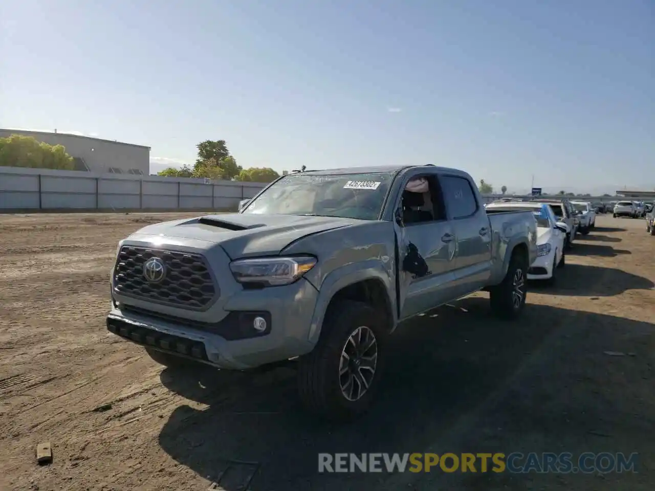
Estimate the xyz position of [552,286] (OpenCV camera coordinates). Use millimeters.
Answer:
(4515, 825, 10312)

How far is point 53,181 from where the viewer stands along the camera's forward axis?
1356 inches

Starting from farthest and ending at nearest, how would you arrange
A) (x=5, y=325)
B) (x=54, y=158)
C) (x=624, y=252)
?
(x=54, y=158)
(x=624, y=252)
(x=5, y=325)

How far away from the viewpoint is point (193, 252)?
11.5 feet

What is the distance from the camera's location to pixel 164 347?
3.55 metres

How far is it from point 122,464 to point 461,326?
192 inches

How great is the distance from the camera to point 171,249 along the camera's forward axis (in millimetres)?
3646

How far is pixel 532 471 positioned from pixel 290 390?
2.09 meters

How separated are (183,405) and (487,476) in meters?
2.42

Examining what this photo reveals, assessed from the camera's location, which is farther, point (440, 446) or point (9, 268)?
point (9, 268)

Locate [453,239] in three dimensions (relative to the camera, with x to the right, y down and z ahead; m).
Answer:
(1.34, -0.07, 5.45)

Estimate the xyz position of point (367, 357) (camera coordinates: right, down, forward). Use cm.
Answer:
(32, 90, 413)

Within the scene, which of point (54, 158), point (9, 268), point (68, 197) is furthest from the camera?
point (54, 158)

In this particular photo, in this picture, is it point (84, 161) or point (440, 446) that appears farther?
point (84, 161)

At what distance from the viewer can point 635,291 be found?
991 centimetres

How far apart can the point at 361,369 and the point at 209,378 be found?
1.62 m

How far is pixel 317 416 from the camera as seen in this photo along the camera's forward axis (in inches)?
151

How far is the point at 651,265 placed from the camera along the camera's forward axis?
13938 mm

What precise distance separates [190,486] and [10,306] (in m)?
5.28

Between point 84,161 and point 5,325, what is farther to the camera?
point 84,161

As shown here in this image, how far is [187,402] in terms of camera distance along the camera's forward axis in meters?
4.33

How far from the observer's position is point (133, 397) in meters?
4.40

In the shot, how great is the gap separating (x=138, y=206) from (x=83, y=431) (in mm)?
39452
